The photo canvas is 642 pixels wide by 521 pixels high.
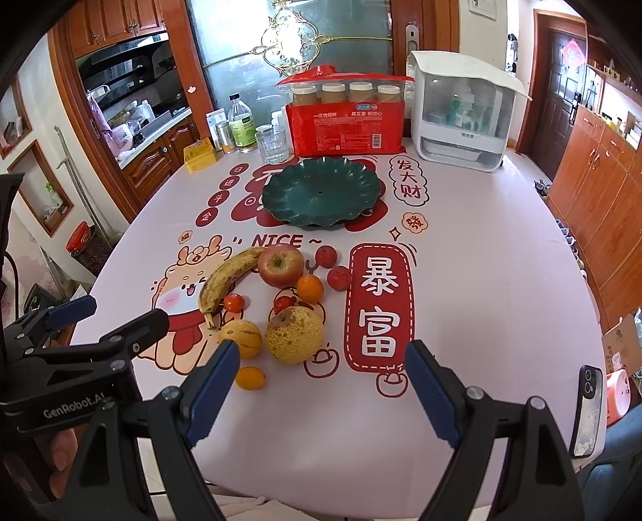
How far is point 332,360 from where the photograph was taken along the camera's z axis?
287 millimetres

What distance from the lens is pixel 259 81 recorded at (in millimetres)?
560

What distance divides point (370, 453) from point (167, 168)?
185.9cm

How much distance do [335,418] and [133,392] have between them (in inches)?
9.02

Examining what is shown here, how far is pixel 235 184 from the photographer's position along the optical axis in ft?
1.798

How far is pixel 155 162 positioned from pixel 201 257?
138.8cm

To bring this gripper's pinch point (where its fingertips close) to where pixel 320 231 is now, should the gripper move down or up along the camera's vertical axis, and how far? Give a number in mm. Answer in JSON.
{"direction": "up", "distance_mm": 113}

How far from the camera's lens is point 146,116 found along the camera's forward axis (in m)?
1.095

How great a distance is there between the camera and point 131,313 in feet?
1.170

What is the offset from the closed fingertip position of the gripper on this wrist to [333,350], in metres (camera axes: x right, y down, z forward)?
(0.013, 0.056, 0.165)

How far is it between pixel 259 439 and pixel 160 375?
0.591 ft

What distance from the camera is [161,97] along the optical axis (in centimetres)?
137.1

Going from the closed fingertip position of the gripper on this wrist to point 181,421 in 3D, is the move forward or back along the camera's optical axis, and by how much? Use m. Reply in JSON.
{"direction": "back", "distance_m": 0.066}

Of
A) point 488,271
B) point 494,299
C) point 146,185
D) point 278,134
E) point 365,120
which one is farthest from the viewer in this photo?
point 146,185

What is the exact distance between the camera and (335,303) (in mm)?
333

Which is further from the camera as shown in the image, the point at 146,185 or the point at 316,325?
the point at 146,185

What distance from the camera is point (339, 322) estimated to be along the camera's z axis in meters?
0.316

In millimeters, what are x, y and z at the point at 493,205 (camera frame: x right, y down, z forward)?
(373, -153, 423)

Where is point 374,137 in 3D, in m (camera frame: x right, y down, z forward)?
(0.128, -0.336, 0.519)

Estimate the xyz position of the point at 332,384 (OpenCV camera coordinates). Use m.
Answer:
(0.013, 0.128, 0.270)

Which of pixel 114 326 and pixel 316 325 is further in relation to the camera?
pixel 114 326

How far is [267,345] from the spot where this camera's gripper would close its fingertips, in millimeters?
154

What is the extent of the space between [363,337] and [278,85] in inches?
22.04

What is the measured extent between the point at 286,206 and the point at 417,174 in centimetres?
30.8

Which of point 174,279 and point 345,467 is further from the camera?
point 174,279

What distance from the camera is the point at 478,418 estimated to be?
59 mm

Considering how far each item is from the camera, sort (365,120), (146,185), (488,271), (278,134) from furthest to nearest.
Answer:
(146,185), (278,134), (365,120), (488,271)
